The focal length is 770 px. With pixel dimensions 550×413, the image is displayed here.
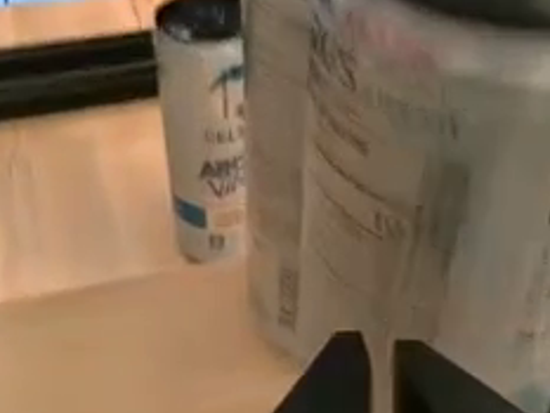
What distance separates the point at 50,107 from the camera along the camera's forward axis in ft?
1.949

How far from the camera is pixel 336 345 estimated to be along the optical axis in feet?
0.323

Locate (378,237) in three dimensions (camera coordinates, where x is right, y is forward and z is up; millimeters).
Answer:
(18, 128, -5)

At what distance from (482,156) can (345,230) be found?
0.034m

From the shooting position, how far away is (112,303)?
0.262m

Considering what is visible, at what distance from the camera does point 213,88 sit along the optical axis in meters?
0.386

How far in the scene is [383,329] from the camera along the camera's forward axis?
0.462 ft

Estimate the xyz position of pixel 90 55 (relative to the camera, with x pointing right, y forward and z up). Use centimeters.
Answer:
(-14.9, 64.1, 12.3)

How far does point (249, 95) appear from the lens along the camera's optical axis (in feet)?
0.654

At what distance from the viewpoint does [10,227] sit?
0.498 metres

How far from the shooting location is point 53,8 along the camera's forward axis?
2.359 feet

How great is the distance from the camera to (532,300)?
128 millimetres

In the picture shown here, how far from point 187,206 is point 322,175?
12.35 inches

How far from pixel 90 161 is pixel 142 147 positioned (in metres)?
0.038

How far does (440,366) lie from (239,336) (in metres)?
0.165

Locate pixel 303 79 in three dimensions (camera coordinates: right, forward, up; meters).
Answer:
(0.007, 0.175, 0.029)

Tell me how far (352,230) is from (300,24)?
0.056 meters
